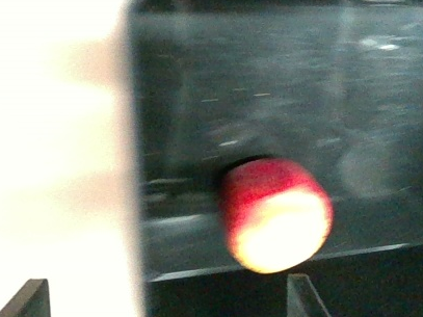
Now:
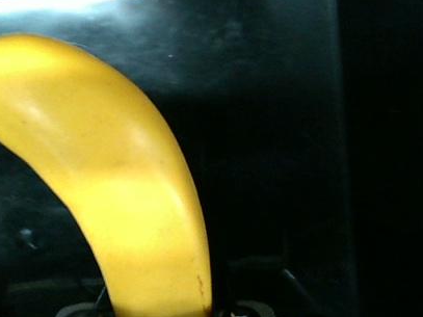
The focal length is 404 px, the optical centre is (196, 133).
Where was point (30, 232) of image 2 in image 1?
[339, 141]
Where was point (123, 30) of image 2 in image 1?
[420, 40]
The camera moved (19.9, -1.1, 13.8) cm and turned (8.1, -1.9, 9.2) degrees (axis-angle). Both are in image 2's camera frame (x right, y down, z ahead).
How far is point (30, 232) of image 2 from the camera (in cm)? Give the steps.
In image 1: (339, 141)
Lens distortion: small
With the camera's turn undone = (339, 141) rotated by (-8.1, 1.9, -9.2) degrees = (360, 174)
Disparity in x = 360 - 30 = 330 px
Pixels from centre = 360 - 196 = 164 px
Depth = (focal length × move right - pixels from centre × move ahead) / disparity = (404 × 19.9 - 164 × 13.8) / 330 = (8039.6 - 2263.2) / 330 = 5776.4 / 330 = 17.5 cm
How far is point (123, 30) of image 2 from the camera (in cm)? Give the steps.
In image 1: (420, 40)
Lens distortion: small
With the camera's turn undone = (420, 40) rotated by (-8.1, 1.9, -9.2) degrees = (418, 62)
Disparity in x = 418 - 123 = 295 px
Pixels from centre = 418 - 196 = 222 px
Depth = (focal length × move right - pixels from centre × move ahead) / disparity = (404 × 19.9 - 222 × 13.8) / 295 = (8039.6 - 3063.6) / 295 = 4976 / 295 = 16.9 cm
